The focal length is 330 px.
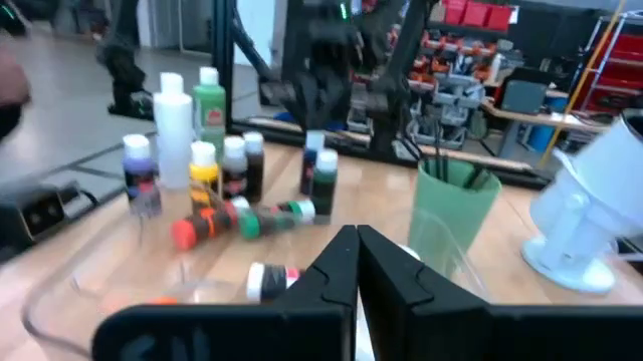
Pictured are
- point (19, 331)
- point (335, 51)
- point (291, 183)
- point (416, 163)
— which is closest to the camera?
point (19, 331)

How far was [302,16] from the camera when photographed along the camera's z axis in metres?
0.396

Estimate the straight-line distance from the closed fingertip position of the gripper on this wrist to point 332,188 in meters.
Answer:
0.329

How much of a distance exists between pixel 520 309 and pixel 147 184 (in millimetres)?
440

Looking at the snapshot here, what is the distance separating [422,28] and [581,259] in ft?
1.557

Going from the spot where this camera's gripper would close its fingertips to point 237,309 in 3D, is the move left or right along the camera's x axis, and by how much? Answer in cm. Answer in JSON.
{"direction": "left", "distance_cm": 2.0}

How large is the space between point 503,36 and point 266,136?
1.787m

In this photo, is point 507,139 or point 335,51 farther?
point 507,139

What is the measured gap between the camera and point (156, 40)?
4678 millimetres

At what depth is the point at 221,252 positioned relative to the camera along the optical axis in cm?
37.8

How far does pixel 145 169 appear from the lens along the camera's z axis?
39.8 centimetres

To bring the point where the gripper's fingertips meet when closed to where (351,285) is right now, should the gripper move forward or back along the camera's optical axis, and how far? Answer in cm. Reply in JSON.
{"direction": "back", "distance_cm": 4.4}

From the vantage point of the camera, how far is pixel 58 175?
6.967 feet

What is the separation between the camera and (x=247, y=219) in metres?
0.394

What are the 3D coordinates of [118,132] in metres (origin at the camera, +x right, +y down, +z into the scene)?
(-1.814, -0.434, 2.868)

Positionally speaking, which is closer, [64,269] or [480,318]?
[480,318]

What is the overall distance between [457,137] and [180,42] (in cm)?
441.5

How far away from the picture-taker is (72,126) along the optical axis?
2844 mm

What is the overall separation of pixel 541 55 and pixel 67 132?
183.00 inches

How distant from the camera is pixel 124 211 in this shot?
0.426 metres

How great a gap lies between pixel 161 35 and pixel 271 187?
5.156 m

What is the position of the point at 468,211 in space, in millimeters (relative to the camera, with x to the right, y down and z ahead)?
(145, 29, 324)

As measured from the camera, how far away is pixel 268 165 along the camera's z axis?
615mm

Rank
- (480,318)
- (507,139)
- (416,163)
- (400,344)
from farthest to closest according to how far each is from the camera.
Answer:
(507,139)
(416,163)
(400,344)
(480,318)

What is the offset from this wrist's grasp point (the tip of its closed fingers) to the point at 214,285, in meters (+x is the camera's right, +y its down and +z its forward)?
(-0.120, 0.086, 0.220)

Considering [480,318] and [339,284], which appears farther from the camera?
[339,284]

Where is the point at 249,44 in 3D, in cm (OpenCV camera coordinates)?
(-14.8, -27.8, 65.8)
